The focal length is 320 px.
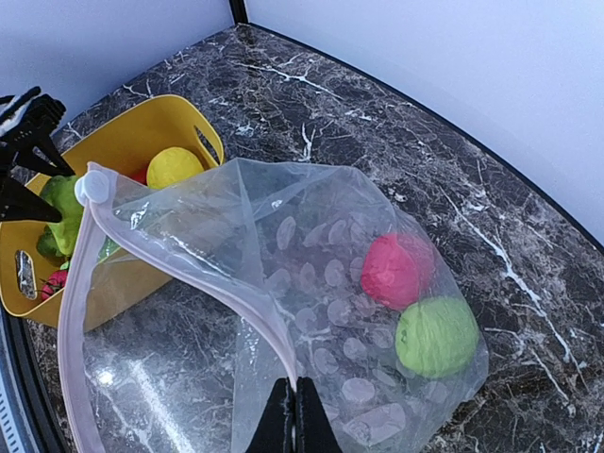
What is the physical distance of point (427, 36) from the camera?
40.9 cm

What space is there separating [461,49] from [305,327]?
43.2 cm

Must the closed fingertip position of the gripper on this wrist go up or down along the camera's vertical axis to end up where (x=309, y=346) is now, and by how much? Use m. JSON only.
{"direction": "down", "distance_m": 0.057}

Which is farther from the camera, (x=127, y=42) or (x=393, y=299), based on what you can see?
(x=127, y=42)

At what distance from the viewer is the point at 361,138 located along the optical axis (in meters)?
0.46

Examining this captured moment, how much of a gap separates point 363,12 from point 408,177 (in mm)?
318

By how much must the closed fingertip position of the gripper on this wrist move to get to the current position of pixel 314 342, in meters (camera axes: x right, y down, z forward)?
(0.020, 0.054, 0.194)

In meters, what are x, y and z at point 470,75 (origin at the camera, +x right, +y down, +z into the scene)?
(0.263, -0.226, 0.395)

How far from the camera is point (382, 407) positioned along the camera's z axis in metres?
0.26

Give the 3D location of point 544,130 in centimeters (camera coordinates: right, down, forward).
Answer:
(34.9, -13.4, 34.2)

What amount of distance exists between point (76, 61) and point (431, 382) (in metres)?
0.88

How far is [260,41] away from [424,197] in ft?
1.73

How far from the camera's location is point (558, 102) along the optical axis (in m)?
0.30

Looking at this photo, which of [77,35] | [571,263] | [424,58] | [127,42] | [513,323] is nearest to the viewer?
[513,323]

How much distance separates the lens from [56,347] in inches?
13.26

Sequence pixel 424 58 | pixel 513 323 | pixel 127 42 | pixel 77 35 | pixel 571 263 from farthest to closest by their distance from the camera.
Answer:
pixel 127 42
pixel 77 35
pixel 424 58
pixel 571 263
pixel 513 323

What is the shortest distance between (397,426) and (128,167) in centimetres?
47.3

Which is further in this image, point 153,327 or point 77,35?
point 77,35

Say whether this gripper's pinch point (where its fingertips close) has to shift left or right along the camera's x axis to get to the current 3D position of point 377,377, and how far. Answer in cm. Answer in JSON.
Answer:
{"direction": "right", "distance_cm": 8.1}

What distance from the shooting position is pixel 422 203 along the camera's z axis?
1.279 feet

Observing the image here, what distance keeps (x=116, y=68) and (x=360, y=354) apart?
2.584 feet

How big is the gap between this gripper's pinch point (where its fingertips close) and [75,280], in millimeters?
114

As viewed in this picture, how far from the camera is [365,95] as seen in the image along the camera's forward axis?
1.670 ft

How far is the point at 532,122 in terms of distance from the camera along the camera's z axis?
35.2 cm

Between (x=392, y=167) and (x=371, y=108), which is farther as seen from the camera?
(x=371, y=108)

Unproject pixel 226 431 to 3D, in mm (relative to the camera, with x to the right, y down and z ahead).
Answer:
(-75, 228, 307)

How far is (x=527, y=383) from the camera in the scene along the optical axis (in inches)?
10.20
